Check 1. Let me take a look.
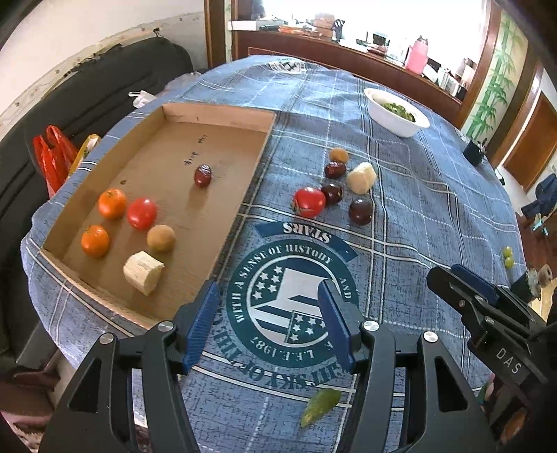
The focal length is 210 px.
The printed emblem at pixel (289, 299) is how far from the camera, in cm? The printed emblem at pixel (289, 299) is at a depth of 17.9 centimetres.
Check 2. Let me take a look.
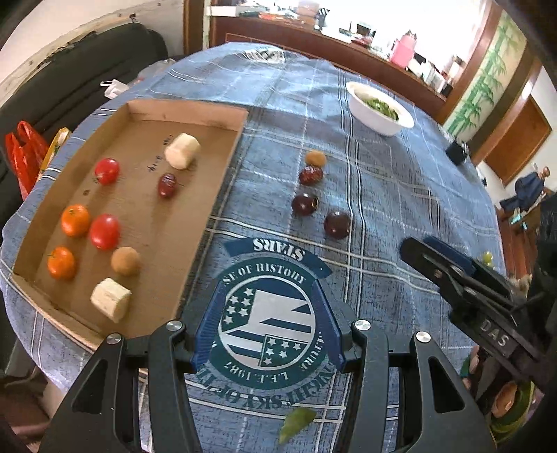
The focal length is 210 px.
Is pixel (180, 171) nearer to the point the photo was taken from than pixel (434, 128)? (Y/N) Y
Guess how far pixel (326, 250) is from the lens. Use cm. The z-distance from the camera to pixel (326, 250) is 21.2 centimetres.
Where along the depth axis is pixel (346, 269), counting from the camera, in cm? From where the picture was taken, pixel (346, 269) is about 20.5 centimetres away.
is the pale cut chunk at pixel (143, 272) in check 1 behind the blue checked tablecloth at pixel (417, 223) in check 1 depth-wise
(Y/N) N
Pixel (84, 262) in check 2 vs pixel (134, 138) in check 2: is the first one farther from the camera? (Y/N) N
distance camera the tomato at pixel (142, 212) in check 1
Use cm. The tomato at pixel (142, 212) in check 1 sits 18.5 centimetres from the camera.
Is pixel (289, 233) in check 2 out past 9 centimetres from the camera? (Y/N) Y
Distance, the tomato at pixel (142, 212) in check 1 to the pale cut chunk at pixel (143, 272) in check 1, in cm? distance from the tomato at pixel (142, 212) in check 1 to the pale cut chunk at pixel (143, 272) in check 1 is roughly 6.6 centimetres
